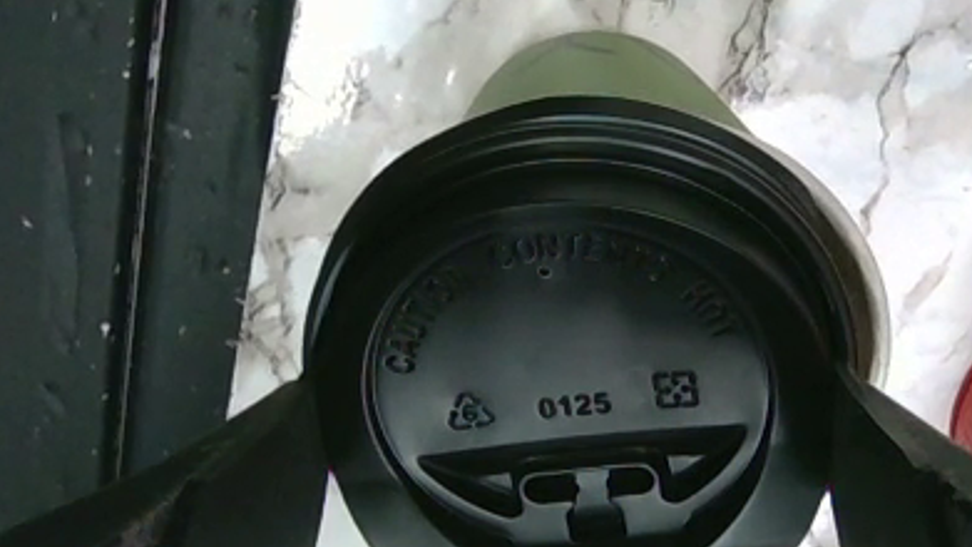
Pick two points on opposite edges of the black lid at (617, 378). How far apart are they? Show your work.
Actual span ≈ 7.6 cm
Edge pixels: (316, 293), (825, 438)
Apparent span = √((825 - 316)² + (438 - 293)²) = 529 px
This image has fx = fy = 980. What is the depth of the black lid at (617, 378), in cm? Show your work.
Distance from the camera = focal length · actual span / apparent span = 980 · 7.6 / 529 = 14.1 cm
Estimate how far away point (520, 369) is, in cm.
13.7
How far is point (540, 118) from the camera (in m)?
0.131
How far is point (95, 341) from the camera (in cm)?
29.1
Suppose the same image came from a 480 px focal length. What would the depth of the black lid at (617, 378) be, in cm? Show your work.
Distance from the camera = focal length · actual span / apparent span = 480 · 7.6 / 529 = 6.9 cm
